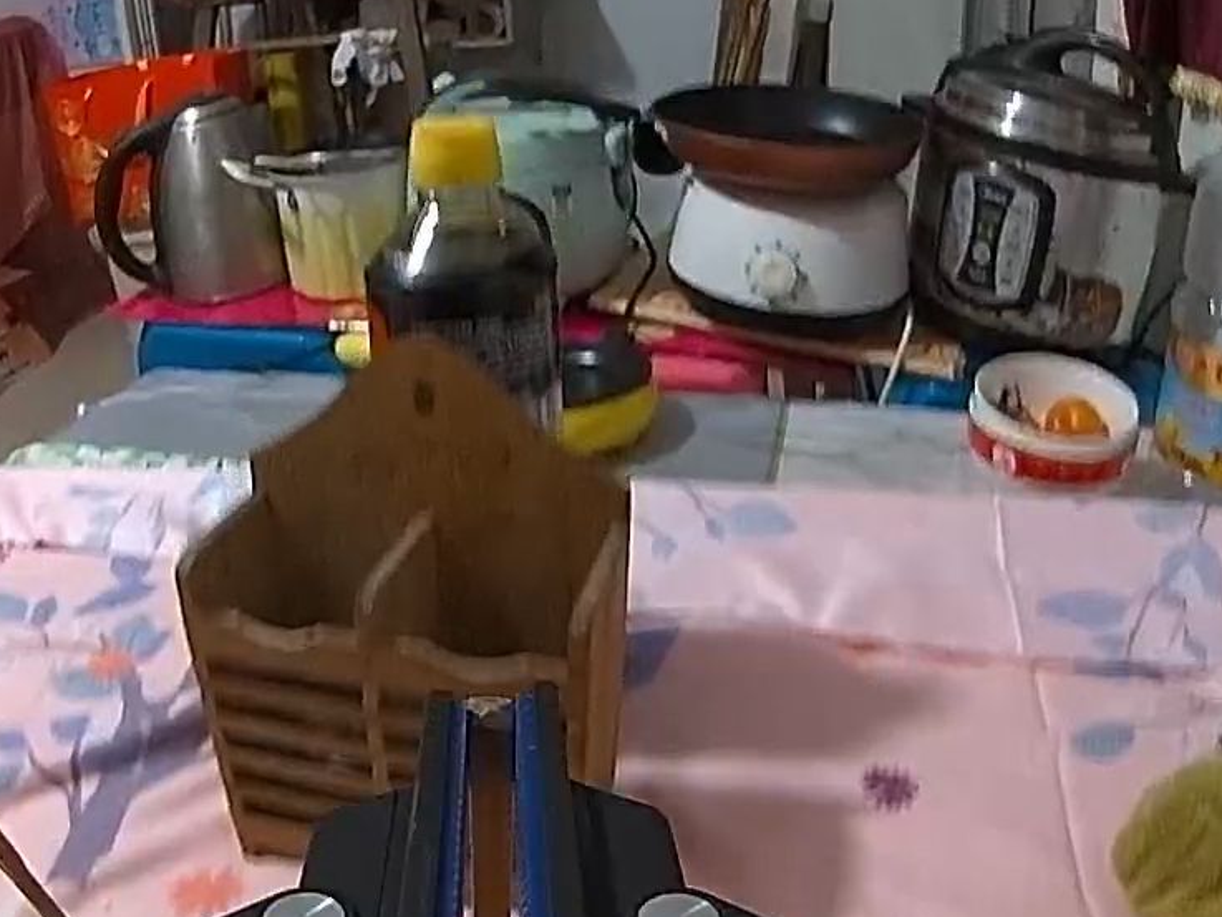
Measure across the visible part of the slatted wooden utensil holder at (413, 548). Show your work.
Physical size ≈ 15.6 cm
Edges: (188, 634), (630, 534)
Size in the image = √((630 − 188)² + (634 − 534)²) = 453 px
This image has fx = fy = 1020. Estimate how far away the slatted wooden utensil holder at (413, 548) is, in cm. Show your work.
Depth = focal length × physical size ÷ size in the image = 1020 × 15.6 ÷ 453 = 35.1 cm
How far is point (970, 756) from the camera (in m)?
0.401
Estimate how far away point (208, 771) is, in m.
0.427
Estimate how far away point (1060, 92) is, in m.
0.761
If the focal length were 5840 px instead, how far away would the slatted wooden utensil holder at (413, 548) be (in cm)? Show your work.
Depth = focal length × physical size ÷ size in the image = 5840 × 15.6 ÷ 453 = 201.1 cm
